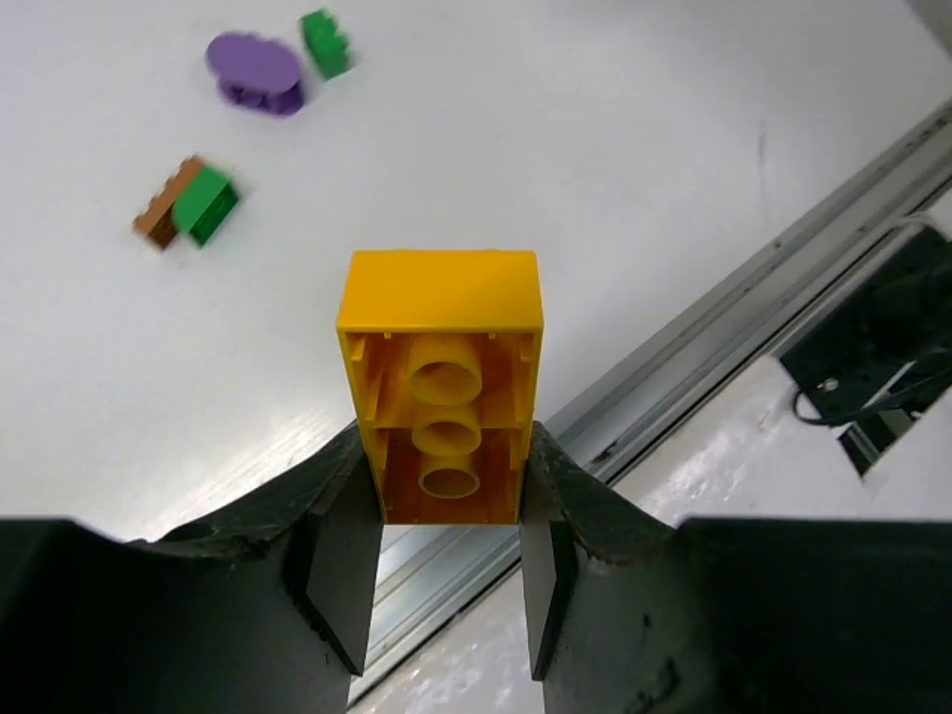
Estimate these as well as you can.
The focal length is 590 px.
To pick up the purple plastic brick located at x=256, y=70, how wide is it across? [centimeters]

~6 cm

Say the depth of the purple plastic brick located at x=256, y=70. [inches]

~16 in

